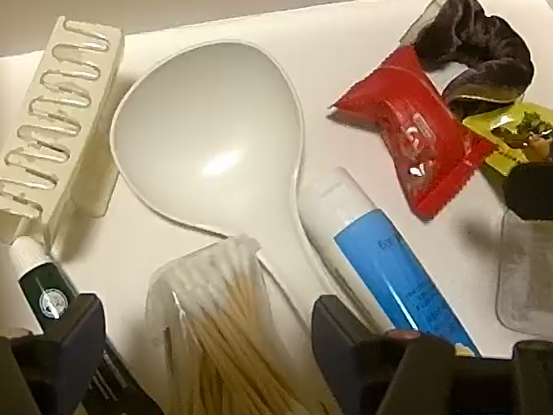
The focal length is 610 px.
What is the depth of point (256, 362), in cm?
19.8
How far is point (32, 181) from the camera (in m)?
0.20
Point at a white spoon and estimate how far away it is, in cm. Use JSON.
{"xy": [205, 137], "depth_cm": 23.5}
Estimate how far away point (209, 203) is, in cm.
23.3
